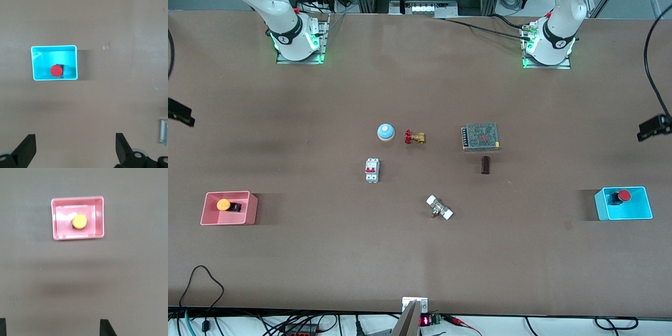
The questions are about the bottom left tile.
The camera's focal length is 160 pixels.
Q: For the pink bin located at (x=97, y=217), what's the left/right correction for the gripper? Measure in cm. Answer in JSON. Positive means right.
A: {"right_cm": 11.4}
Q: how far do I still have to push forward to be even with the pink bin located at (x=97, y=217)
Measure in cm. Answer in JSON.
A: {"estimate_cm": 35.2}
